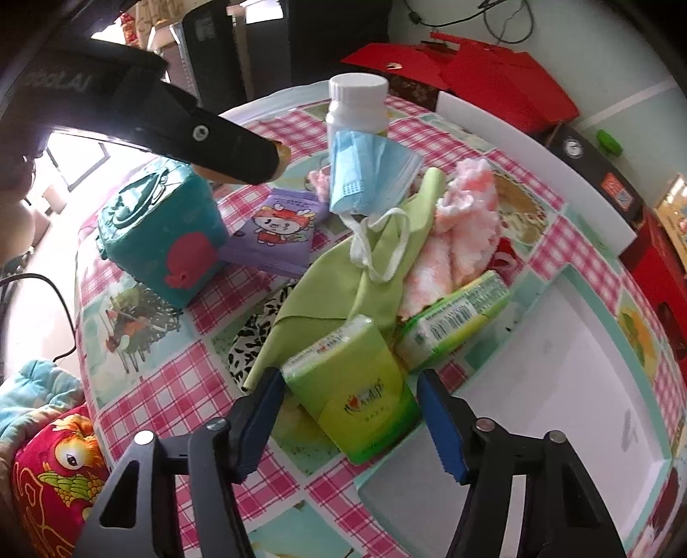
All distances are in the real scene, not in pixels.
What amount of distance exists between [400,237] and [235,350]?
0.381 ft

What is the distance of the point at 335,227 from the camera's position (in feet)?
0.68

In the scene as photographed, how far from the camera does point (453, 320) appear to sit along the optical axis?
0.393ft

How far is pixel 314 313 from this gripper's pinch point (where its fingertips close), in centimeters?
3.6

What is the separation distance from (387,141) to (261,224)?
0.12 meters

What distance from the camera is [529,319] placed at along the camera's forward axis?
168 mm

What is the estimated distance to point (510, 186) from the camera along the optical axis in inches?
9.68

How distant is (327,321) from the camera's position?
0.13 m

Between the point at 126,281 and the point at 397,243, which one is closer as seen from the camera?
the point at 397,243

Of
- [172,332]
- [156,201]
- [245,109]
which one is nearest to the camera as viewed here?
[156,201]

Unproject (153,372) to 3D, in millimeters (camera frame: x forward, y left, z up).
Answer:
(151, 143, -51)

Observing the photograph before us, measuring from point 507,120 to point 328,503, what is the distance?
1.674ft

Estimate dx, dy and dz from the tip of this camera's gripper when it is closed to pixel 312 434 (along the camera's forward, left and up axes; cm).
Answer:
(1.0, 2.2, -4.1)

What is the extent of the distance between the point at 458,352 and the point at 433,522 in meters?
0.11

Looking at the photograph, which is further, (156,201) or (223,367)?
(223,367)

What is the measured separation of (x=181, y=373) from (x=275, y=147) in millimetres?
156

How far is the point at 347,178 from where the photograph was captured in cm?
15.9

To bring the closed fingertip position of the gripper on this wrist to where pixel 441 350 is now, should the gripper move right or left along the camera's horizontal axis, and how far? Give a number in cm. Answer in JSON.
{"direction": "right", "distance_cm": 4.2}

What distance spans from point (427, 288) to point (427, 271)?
11 mm

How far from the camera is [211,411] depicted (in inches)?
5.62

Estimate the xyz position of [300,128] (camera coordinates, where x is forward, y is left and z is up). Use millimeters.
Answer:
(293, 64, 232)

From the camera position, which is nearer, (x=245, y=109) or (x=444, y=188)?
(x=444, y=188)

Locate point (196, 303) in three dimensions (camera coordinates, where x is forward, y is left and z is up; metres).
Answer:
(0.180, 0.117, -0.001)

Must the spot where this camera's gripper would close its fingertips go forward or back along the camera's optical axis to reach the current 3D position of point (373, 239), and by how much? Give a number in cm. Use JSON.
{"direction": "forward", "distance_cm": 2.9}

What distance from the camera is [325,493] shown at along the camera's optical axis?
12.3 cm

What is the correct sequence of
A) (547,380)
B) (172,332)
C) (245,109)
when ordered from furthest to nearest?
1. (245,109)
2. (172,332)
3. (547,380)

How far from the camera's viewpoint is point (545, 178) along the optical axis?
0.930ft
